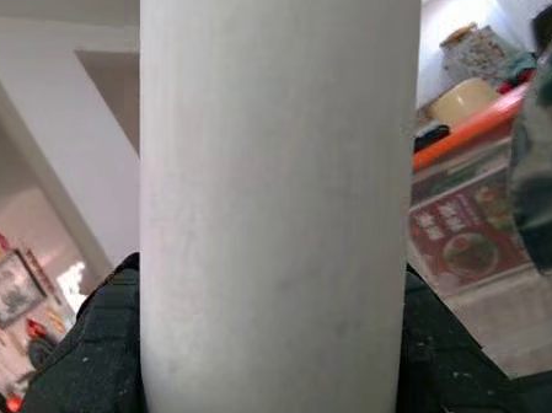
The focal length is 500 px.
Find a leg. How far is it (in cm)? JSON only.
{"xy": [283, 218], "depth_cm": 5.5}
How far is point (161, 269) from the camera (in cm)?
6.1
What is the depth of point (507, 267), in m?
0.852
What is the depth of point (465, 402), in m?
0.057
